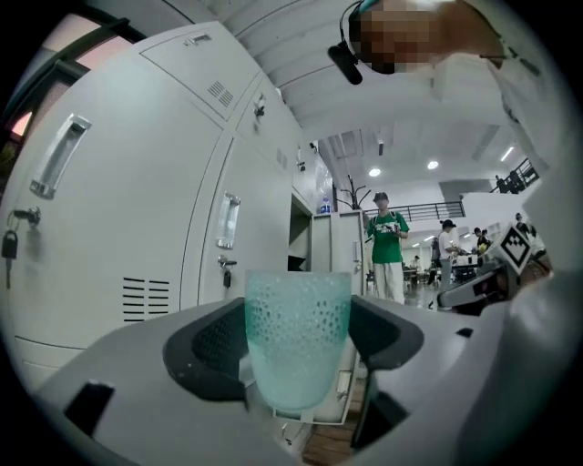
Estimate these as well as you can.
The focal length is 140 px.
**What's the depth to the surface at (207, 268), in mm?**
197 mm

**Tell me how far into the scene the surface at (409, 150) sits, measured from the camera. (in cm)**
327.1 cm

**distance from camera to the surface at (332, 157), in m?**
4.128 m

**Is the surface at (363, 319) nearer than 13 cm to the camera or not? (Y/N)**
Y

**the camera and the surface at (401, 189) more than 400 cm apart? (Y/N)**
Y

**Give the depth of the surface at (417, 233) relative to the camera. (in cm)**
444.2 cm

